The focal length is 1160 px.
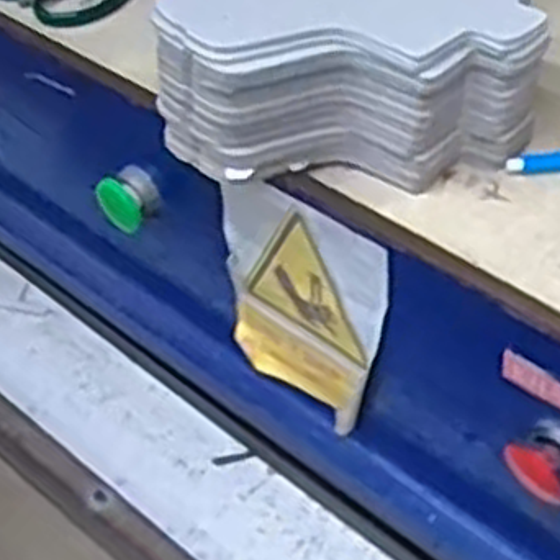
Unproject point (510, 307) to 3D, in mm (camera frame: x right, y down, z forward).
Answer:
(112, 13, 563)

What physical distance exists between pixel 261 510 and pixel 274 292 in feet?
0.57

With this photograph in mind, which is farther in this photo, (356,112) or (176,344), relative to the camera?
(176,344)

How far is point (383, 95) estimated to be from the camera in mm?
604

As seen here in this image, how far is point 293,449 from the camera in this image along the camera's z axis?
2.504 ft

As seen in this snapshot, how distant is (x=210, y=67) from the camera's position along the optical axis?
1.909 feet

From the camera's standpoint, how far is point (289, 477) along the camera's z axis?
81.5 cm

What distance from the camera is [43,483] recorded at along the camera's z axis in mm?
838

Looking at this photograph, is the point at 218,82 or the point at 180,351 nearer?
the point at 218,82

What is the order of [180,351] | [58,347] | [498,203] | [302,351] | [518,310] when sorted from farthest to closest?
[58,347] → [180,351] → [302,351] → [498,203] → [518,310]

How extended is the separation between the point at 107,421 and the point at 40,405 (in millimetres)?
56

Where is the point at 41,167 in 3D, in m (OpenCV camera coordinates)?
(-0.178, -0.084, 0.860)

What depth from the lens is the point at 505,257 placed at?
58.6 cm

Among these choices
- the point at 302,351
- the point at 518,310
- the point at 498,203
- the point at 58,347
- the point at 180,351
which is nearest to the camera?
the point at 518,310

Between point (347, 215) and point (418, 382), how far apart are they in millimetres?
116

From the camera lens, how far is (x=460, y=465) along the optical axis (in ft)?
2.19

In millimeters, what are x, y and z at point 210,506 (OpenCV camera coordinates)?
(-48, 155, 803)

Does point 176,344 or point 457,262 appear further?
point 176,344

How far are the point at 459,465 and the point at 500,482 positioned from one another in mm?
27

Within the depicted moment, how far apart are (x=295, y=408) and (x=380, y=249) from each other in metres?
0.18

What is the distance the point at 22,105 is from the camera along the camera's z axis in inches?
34.08

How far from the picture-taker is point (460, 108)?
61.3 cm

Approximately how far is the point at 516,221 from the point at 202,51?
0.19 meters
